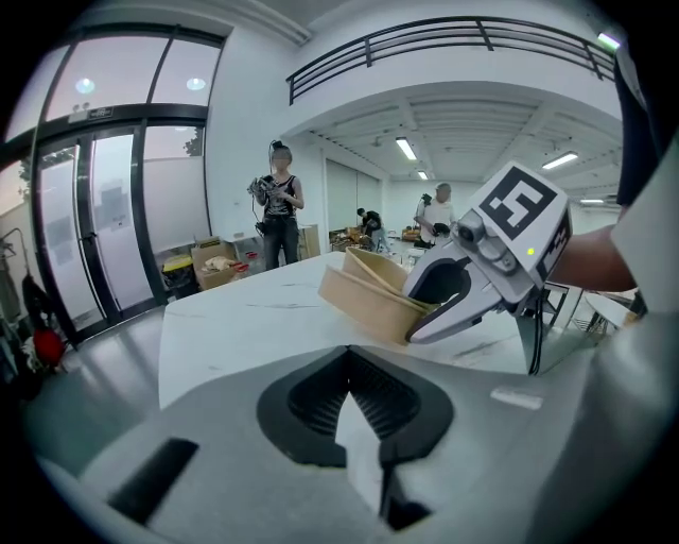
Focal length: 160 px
estimated depth of point (434, 358):
19 centimetres
estimated depth of the containers at (366, 293):
17 centimetres
estimated depth of point (343, 211):
415 centimetres
estimated depth of point (216, 174):
166 centimetres
estimated depth of point (376, 135):
272 centimetres
